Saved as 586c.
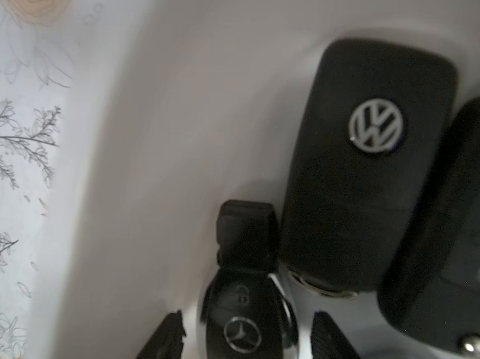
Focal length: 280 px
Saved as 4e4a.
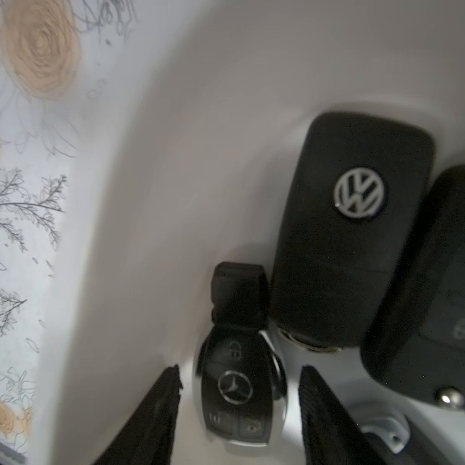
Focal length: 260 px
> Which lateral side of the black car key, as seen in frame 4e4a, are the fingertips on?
left
